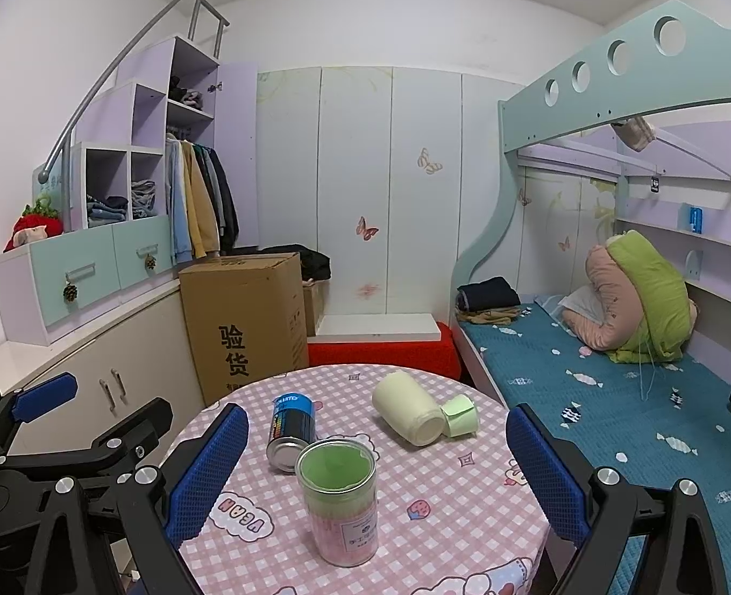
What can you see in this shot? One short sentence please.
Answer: A round table with some cans and a pale cup-like container, plus a bed, a big cardboard box, cabinets and hanging clothes.
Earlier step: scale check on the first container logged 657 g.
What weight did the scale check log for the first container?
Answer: 657 g
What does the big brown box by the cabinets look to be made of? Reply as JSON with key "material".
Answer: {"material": "cardboard"}
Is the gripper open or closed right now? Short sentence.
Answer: The gripper is open, with its blue pads well apart.
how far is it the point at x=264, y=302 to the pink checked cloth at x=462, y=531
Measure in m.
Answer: 1.03 metres
